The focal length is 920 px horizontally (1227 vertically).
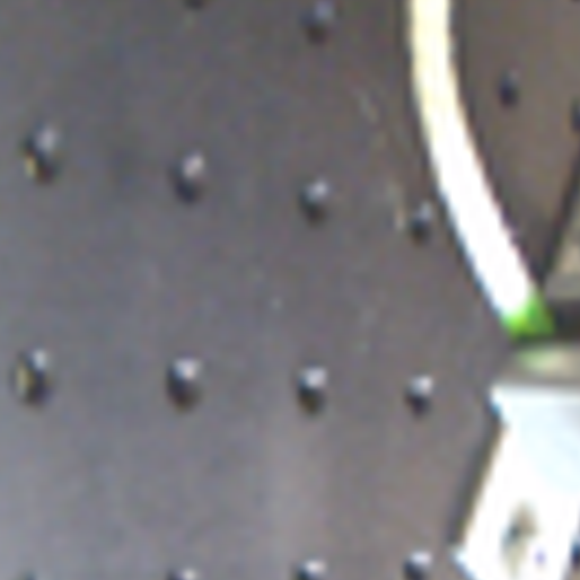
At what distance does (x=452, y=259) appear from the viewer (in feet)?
0.59

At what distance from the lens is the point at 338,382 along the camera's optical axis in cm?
16.1

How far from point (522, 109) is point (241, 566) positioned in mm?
97

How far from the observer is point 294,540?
15.4 cm

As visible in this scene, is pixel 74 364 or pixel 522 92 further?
pixel 522 92

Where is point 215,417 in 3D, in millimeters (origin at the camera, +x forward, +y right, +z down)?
(147, -12, 15)

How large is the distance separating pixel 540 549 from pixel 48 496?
0.10 m

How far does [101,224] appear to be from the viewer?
13.8 cm

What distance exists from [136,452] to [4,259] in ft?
0.10

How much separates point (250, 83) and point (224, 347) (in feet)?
0.11

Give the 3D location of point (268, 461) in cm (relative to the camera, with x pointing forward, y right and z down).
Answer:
(15.2, -0.4, 2.1)

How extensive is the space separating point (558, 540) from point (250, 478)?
7.6 cm

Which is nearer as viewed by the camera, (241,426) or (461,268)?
(241,426)

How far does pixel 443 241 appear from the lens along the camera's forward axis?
17.7 centimetres

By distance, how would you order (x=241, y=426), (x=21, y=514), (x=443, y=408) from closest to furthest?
(x=21, y=514) → (x=241, y=426) → (x=443, y=408)

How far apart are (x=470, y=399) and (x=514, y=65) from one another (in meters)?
0.06

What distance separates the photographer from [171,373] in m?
0.15

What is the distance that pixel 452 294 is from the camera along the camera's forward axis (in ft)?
0.58

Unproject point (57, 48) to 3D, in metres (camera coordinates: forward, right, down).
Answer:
(0.136, -0.035, -0.028)

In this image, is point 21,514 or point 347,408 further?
point 347,408

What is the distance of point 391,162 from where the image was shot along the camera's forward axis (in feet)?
0.56

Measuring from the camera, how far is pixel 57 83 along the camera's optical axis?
13.5 cm

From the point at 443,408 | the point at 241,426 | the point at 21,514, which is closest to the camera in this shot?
the point at 21,514
